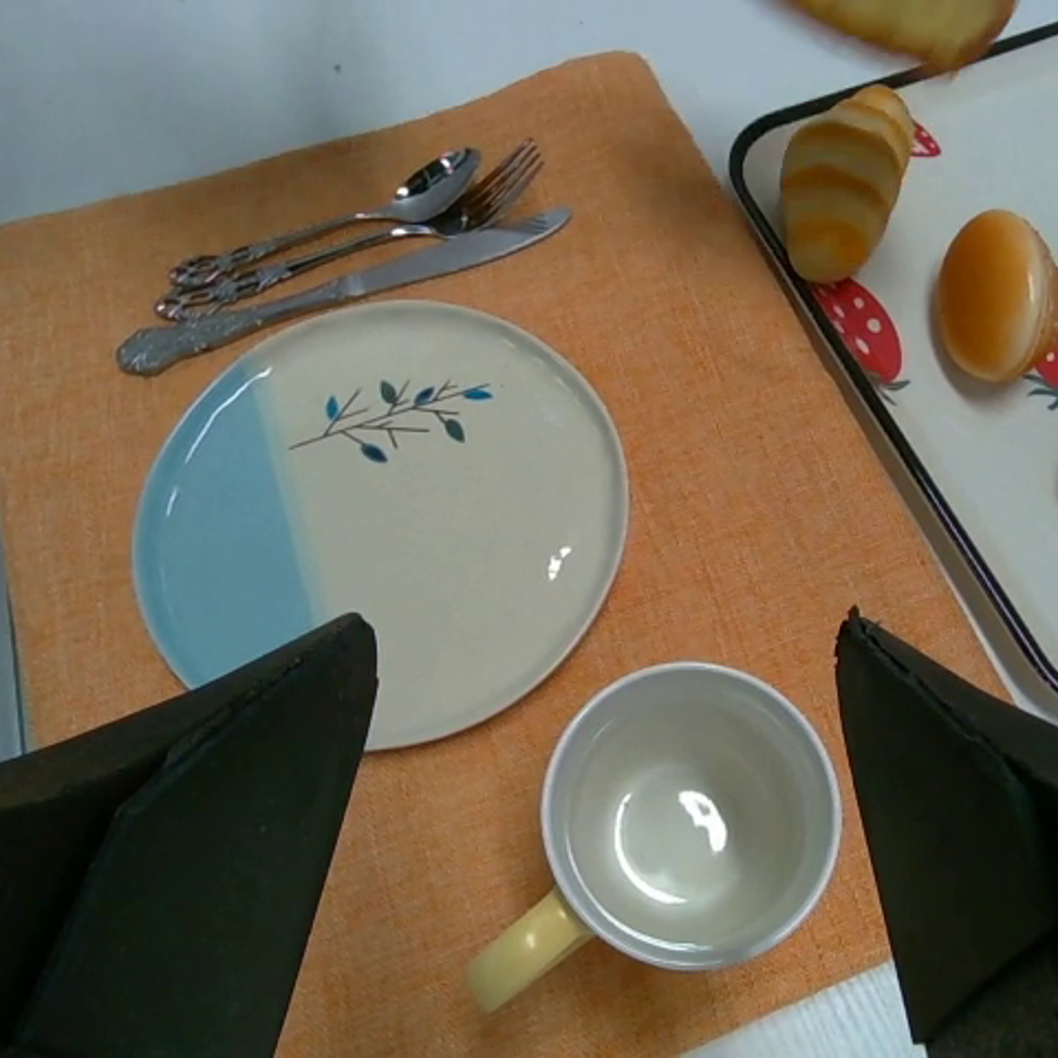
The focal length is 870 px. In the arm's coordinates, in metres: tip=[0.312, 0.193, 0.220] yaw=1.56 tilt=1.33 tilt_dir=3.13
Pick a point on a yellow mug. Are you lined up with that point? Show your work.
Yellow mug: at (693, 805)
Where the gripper would land if it went straight down: (612, 792)
Offset right in the picture ≈ 0.030 m
Offset up in the picture ≈ 0.000 m
Picture right, in the arm's axes = (cos(yaw), sin(yaw)) = (cos(1.56), sin(1.56)) = (0.011, 1.000)
Picture up, in the arm's axes = (-sin(yaw), cos(yaw)) = (-1.000, 0.011)
Move = offset right × picture right + offset up × picture up = 0.030 × (0.011, 1.000) + 0.000 × (-1.000, 0.011) = (0.000, 0.030) m
Target = tip + move = (0.312, 0.193) + (0.000, 0.030) = (0.312, 0.223) m
Distance to move = √(0.000² + 0.030²) = 0.030 m
Lined up (within 0.02 m)? 0.030 ≥ 0.02, so no
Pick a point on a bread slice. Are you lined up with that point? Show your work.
Bread slice: at (946, 34)
Where the gripper would land if it went straight down: (612, 792)
Offset right in the picture ≈ 0.117 m
Offset up in the picture ≈ 0.254 m
Picture right, in the arm's axes = (cos(yaw), sin(yaw)) = (cos(1.56), sin(1.56)) = (0.011, 1.000)
Picture up, in the arm's axes = (-sin(yaw), cos(yaw)) = (-1.000, 0.011)
Move = offset right × picture right + offset up × picture up = 0.117 × (0.011, 1.000) + 0.254 × (-1.000, 0.011) = (-0.253, 0.120) m
Target = tip + move = (0.312, 0.193) + (-0.253, 0.120) = (0.059, 0.313) m
Distance to move = √((-0.253)² + 0.120²) = 0.280 m
Lined up (within 0.02 m)? 0.280 ≥ 0.02, so no
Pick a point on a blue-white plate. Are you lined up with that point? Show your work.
Blue-white plate: at (404, 463)
Where the gripper would land if it went straight down: (612, 792)
Offset right in the picture ≈ -0.096 m
Offset up in the picture ≈ 0.146 m
Picture right, in the arm's axes = (cos(yaw), sin(yaw)) = (cos(1.56), sin(1.56)) = (0.011, 1.000)
Picture up, in the arm's axes = (-sin(yaw), cos(yaw)) = (-1.000, 0.011)
Move = offset right × picture right + offset up × picture up = -0.096 × (0.011, 1.000) + 0.146 × (-1.000, 0.011) = (-0.147, -0.094) m
Target = tip + move = (0.312, 0.193) + (-0.147, -0.094) = (0.165, 0.099) m
Distance to move = √((-0.147)² + (-0.094)²) = 0.174 m
Lined up (within 0.02 m)? 0.174 ≥ 0.02, so no
